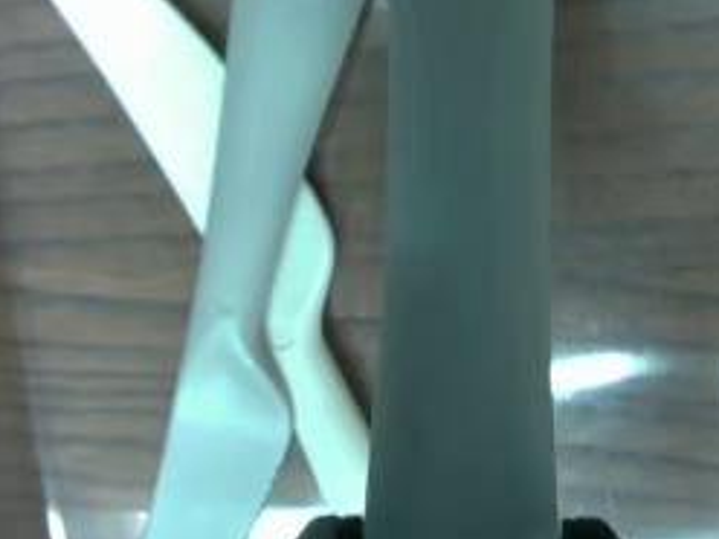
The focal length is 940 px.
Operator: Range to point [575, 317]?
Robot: Around 17 cm.
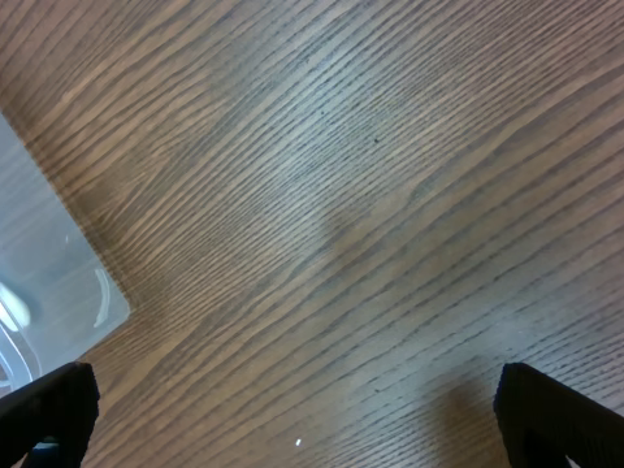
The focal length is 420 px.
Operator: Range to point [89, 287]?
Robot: Around 27 cm.
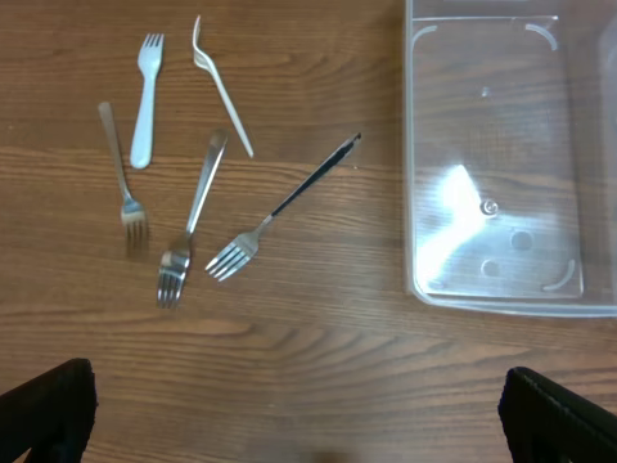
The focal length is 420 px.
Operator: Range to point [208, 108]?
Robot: Around 44 cm.
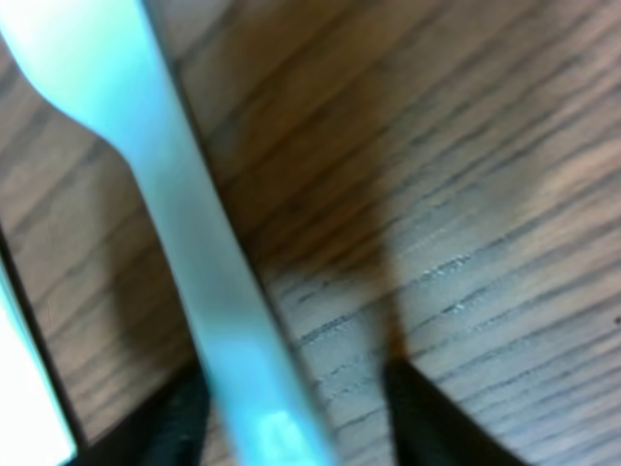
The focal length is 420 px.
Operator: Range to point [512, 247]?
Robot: Around 8 cm.
